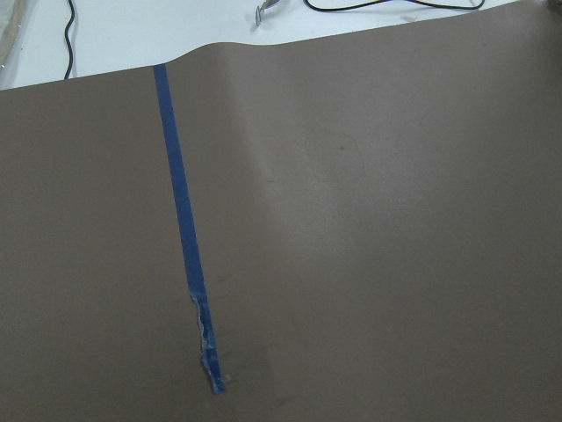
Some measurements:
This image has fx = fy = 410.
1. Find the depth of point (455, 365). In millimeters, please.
238 mm
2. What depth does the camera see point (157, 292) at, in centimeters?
25.3 cm
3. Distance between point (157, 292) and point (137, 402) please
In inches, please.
2.4 in
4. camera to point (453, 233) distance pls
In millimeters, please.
276 mm
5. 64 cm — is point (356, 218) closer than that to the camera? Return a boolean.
True
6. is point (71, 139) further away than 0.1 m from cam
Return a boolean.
True
